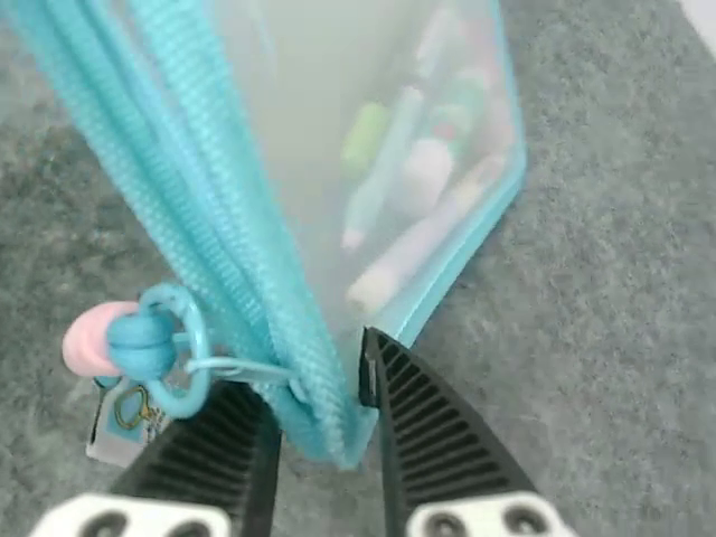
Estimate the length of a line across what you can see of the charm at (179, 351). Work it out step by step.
Physical size ≈ 2.3 cm
Opposite edges: (169, 283), (190, 416)
Size in the image = sqrt((190 - 169)^2 + (416 - 283)^2) = 135 px
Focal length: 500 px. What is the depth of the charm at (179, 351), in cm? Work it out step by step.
Depth = focal length * physical size / size in the image = 500 * 2.3 / 135 = 8.5 cm
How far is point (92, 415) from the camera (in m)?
0.18
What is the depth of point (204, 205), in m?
0.08
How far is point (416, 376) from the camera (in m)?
0.11
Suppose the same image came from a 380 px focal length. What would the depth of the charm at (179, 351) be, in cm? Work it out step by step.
Depth = focal length * physical size / size in the image = 380 * 2.3 / 135 = 6.5 cm
